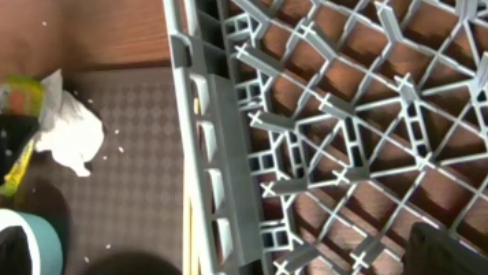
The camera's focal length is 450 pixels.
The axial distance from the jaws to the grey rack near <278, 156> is 10 inches.
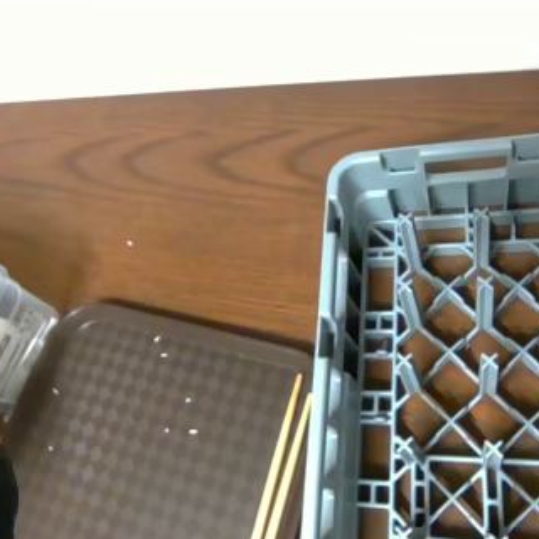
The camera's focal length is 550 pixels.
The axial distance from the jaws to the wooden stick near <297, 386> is 12 inches.
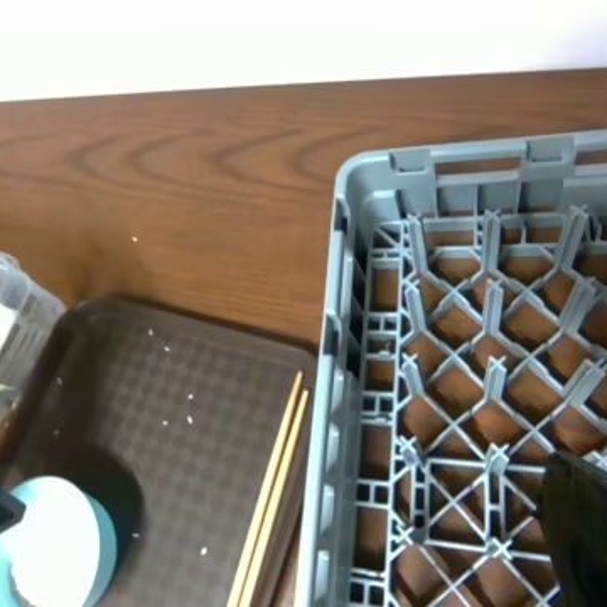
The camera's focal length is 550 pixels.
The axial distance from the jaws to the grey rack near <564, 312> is 11 inches.
